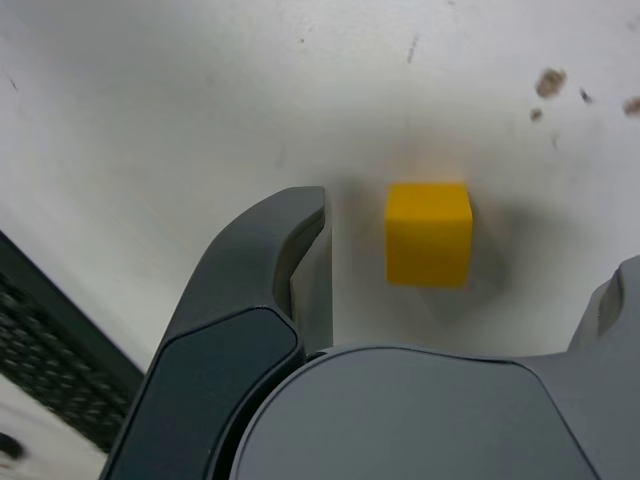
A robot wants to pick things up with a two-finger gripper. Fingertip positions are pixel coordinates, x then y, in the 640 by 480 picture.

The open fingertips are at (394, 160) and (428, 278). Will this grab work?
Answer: Yes

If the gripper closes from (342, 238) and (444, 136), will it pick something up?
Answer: No

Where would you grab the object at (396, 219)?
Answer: [[367, 223], [487, 223]]

